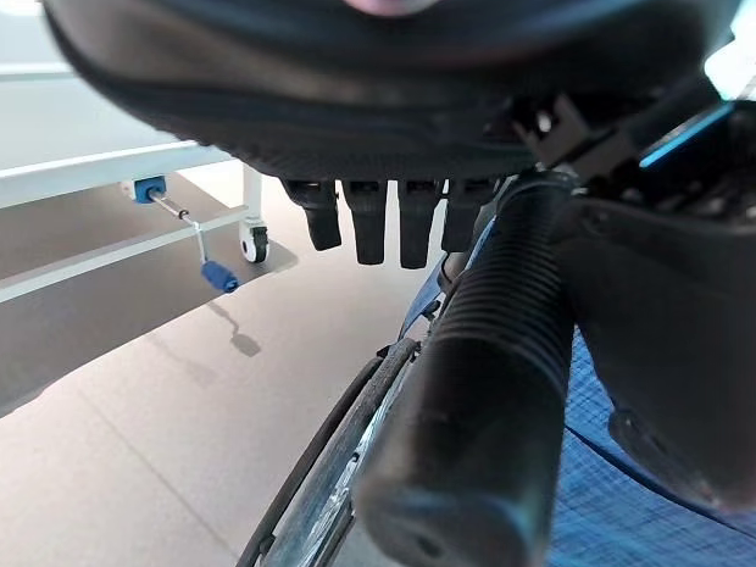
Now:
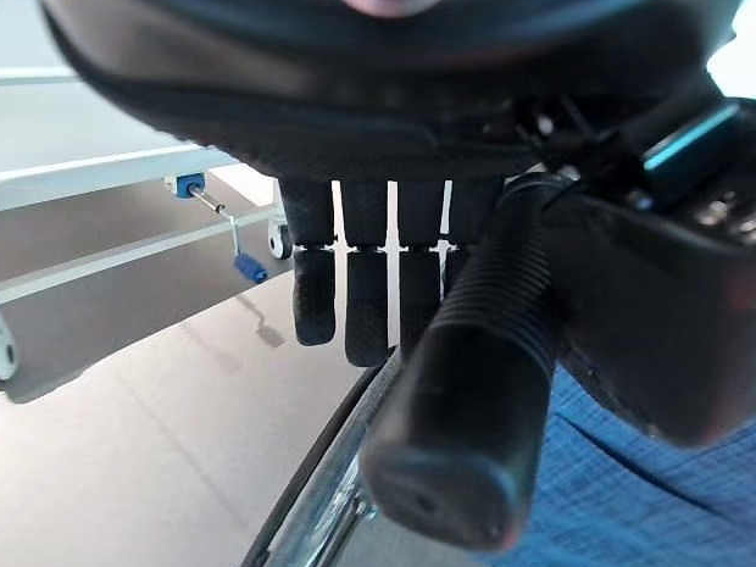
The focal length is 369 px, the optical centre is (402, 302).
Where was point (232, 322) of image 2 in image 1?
[203, 331]
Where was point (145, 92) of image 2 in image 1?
on the gripper
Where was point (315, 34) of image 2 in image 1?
on the gripper
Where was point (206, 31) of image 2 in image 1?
on the gripper
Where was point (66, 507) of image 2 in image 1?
[31, 538]
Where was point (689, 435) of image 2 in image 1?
on the gripper
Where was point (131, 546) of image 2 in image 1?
out of view
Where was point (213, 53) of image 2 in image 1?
on the gripper
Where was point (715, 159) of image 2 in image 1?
on the gripper
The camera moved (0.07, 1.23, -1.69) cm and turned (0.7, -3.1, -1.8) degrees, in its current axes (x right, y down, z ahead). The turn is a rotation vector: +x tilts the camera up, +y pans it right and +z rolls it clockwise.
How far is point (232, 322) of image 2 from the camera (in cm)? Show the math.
In image 1: (203, 331)
Lens distortion: small
With the camera's turn undone = (203, 331) rotated by (-0.7, 3.1, 1.8) degrees = (227, 329)
Disparity in y = 329 − 322 = 7 px, too small to triangulate
Depth ≈ 76.2 cm
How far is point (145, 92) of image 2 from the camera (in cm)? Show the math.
In image 1: it moves with the camera, so can't triangulate
Depth ≈ 5.5 cm
